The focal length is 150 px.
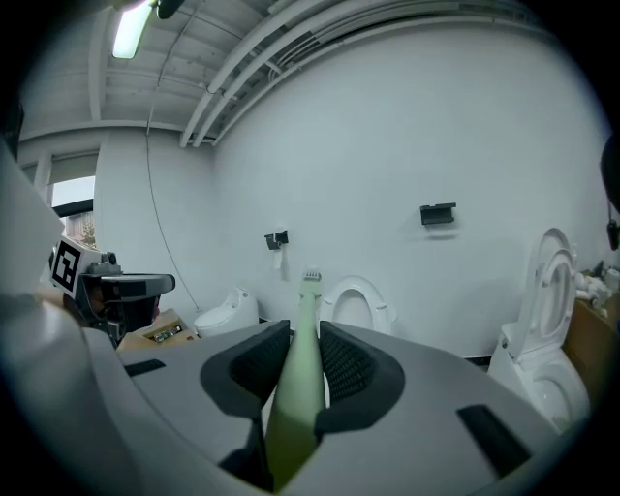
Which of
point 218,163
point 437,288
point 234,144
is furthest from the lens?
point 218,163

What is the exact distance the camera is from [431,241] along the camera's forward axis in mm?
662

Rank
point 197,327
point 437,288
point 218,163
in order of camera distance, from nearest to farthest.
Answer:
point 437,288, point 197,327, point 218,163

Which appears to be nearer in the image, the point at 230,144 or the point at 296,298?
the point at 296,298

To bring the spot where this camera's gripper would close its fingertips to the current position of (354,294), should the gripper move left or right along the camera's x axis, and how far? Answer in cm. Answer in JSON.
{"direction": "right", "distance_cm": 23.4}

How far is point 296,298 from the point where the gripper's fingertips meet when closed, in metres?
1.260

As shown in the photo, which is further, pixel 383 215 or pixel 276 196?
pixel 276 196

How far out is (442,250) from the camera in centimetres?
63.5

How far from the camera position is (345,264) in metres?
0.982

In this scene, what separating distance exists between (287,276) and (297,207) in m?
0.614

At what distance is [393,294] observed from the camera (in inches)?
32.67

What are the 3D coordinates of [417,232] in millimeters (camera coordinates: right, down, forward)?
(613, -104, 700)

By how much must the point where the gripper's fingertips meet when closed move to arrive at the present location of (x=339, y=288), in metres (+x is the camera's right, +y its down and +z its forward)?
(0.163, 0.127, 0.574)

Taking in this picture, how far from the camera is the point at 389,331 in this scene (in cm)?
52.8

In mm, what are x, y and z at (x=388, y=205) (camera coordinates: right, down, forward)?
(472, -258, 760)

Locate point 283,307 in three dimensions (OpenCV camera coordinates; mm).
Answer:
(-240, 583, 1432)

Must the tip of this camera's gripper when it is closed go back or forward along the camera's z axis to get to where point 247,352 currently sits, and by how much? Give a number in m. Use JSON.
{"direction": "back", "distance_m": 0.045}

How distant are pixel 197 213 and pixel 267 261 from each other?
1199mm

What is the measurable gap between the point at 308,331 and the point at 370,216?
33.92 inches

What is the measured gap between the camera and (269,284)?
1468 millimetres

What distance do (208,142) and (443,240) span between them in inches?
113.42

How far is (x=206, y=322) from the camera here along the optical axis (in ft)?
3.702

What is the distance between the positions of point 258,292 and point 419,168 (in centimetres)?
179.9

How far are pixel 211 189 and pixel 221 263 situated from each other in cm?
104.2

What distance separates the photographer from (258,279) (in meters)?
1.564

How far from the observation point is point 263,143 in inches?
45.78

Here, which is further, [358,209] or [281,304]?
[281,304]
